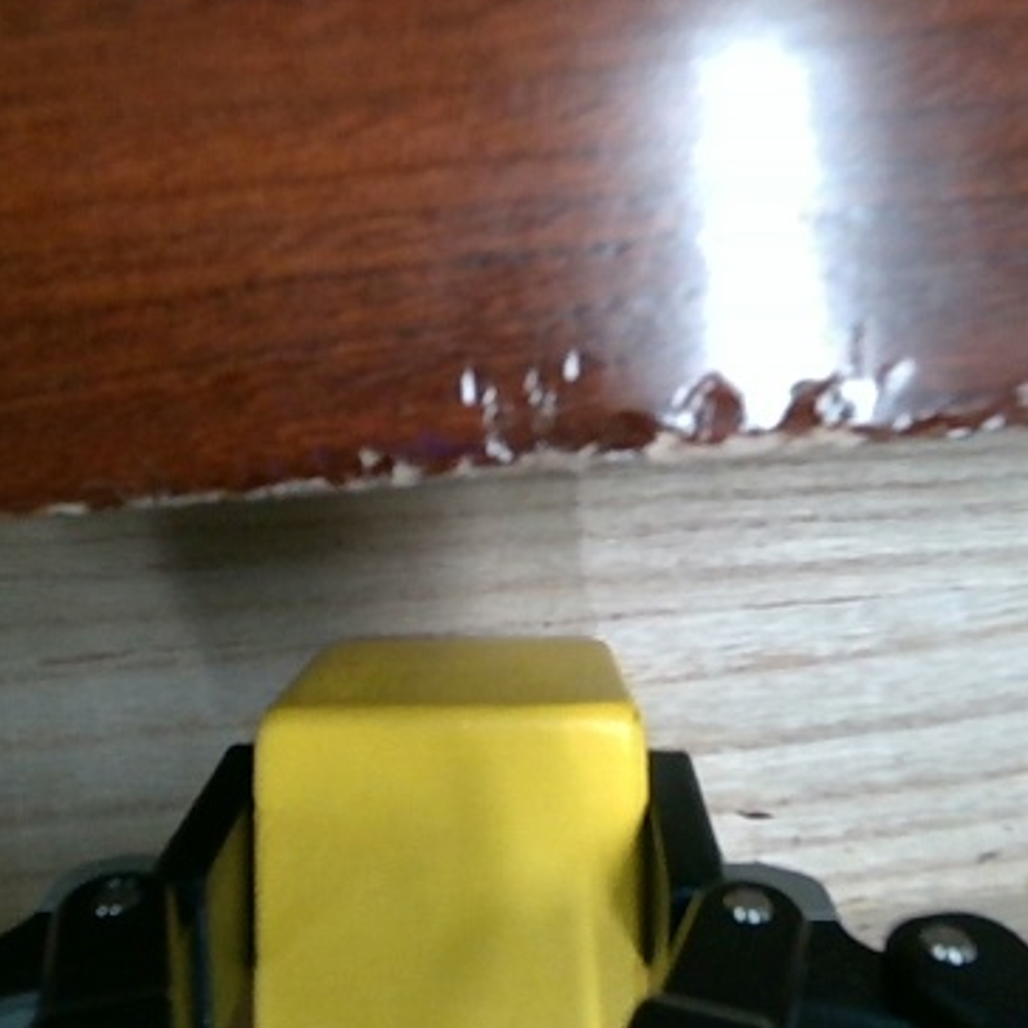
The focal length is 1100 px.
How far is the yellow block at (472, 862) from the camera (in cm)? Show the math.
Actual span ≈ 4.6 cm
Edges: (258, 862), (636, 862)
Apparent span = 636 − 258 = 378 px
Depth = focal length × actual span ÷ apparent span = 1100 × 4.6 ÷ 378 = 13.4 cm
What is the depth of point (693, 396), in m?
0.102
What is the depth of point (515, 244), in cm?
10.2
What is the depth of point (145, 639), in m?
0.182
